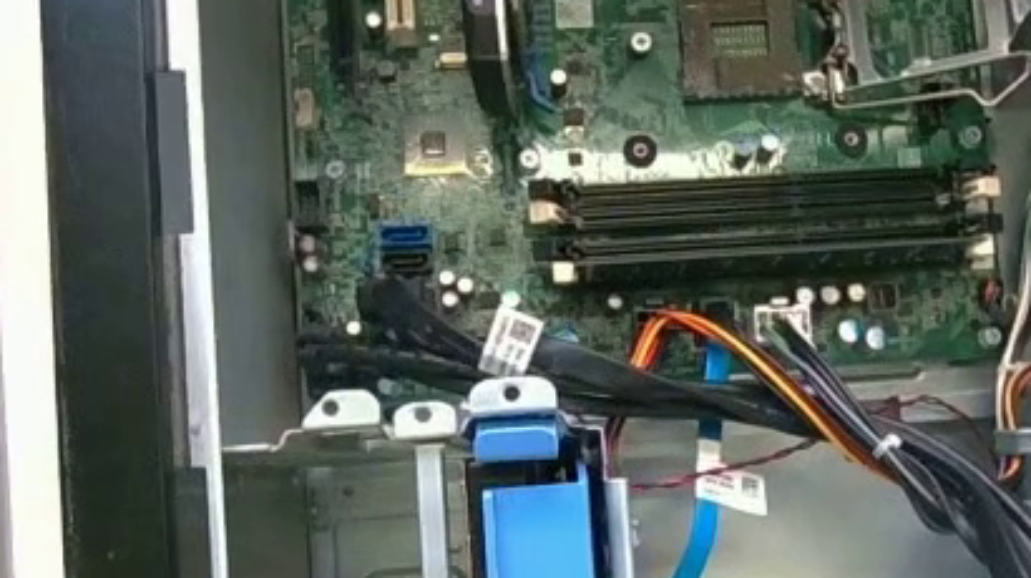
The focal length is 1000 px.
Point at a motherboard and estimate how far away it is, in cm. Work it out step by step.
Pixel: (634, 59)
Edges: (290, 85), (976, 85)
Size in pixels = 976 - 290 = 686 px
Physical size ≈ 23.7 cm
Distance = focal length · physical size / size in pixels = 1000 · 23.7 / 686 = 34.5 cm
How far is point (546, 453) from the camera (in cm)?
19.7
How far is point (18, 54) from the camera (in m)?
0.36
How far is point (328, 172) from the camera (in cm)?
33.8
